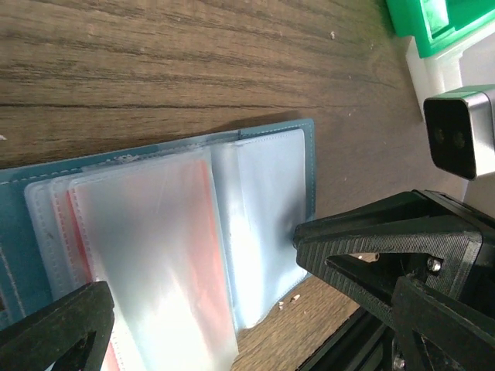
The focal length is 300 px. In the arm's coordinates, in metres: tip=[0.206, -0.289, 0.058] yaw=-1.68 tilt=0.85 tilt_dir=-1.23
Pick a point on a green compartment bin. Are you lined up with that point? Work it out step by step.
Green compartment bin: at (437, 23)
Where the gripper would land if lowered vertically: (185, 269)
Error right in the image ≈ 0.223 m
Error up in the image ≈ 0.151 m
Image right, in the arm's axes = (cos(yaw), sin(yaw)) = (cos(-1.68), sin(-1.68)) = (-0.109, -0.994)
Image up, in the arm's axes = (-sin(yaw), cos(yaw)) = (0.994, -0.109)
Move = error right × image right + error up × image up = 0.223 × (-0.109, -0.994) + 0.151 × (0.994, -0.109) = (0.126, -0.238) m
New position = tip + move = (0.206, -0.289) + (0.126, -0.238) = (0.332, -0.527) m
Length of the move = √(0.126² + (-0.238)²) = 0.269 m
Lined up (within 0.02 m)? 0.269 ≥ 0.02, so no
